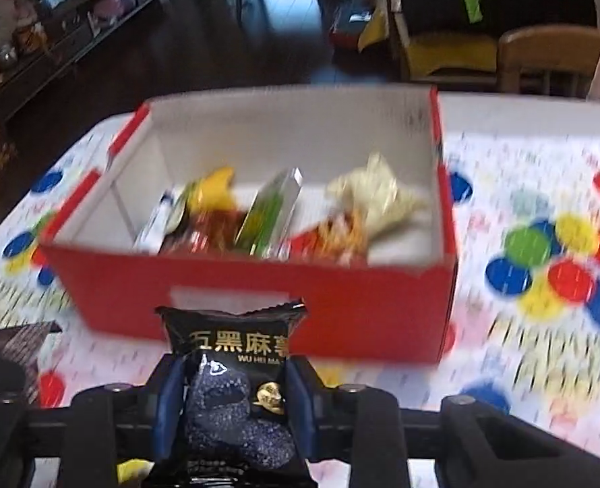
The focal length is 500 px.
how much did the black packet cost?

can't tell from a photo

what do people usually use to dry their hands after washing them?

a towel

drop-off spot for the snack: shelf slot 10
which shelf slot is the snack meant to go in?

it's meant to go in shelf slot 10.

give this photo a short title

gripper with a snack by a box

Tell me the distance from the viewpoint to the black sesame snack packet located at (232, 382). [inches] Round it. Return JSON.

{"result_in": 5}

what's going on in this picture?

a gripper holds a black snack packet in front of an open red and white box with some colorful packets inside, on a table with a spotted cloth.

